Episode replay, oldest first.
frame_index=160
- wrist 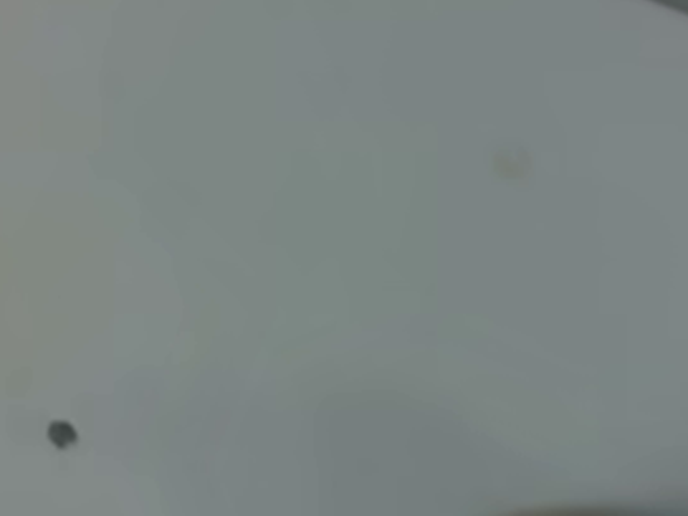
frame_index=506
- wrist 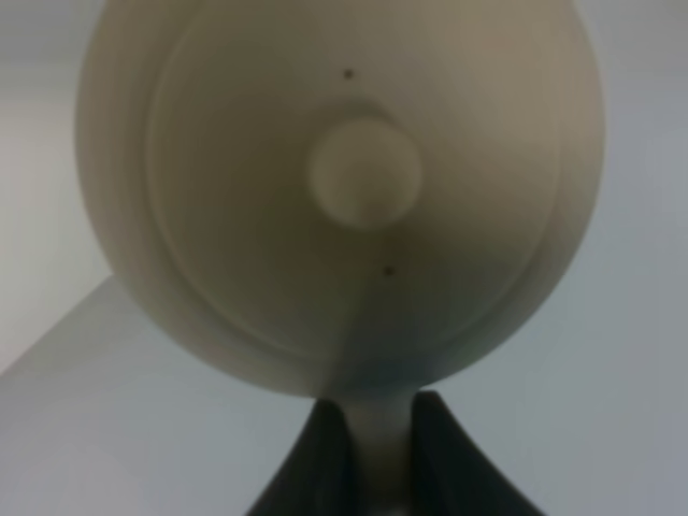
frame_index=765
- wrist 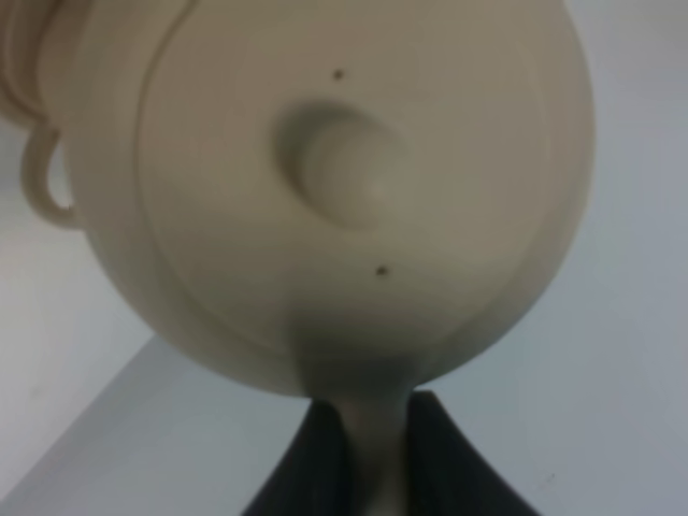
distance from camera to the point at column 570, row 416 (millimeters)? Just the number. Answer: 352
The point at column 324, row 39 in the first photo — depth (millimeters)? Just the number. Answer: 427
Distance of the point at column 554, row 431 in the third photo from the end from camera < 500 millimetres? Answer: Yes
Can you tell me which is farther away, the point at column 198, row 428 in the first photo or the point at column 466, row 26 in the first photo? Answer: point at column 466, row 26 in the first photo
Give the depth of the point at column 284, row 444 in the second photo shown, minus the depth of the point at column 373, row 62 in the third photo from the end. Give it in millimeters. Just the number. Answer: -95
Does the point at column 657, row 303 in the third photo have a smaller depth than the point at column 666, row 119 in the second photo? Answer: No
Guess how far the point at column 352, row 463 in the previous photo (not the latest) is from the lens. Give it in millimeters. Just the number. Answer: 108
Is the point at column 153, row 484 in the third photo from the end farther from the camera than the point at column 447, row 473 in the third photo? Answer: Yes
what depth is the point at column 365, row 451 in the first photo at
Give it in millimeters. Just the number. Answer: 369
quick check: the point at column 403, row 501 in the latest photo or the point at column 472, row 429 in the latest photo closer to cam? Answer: point at column 403, row 501 in the latest photo
